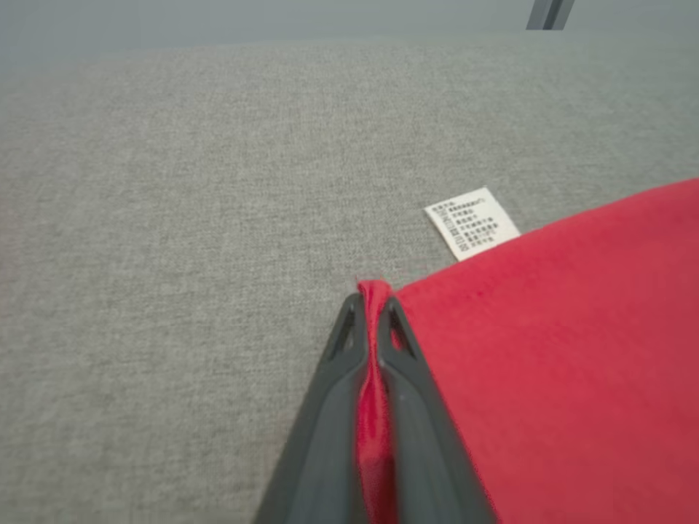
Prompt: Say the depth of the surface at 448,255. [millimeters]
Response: 117

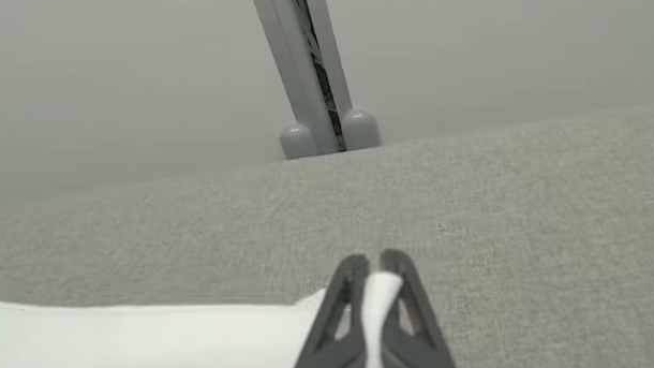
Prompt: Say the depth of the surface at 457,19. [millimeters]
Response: 526

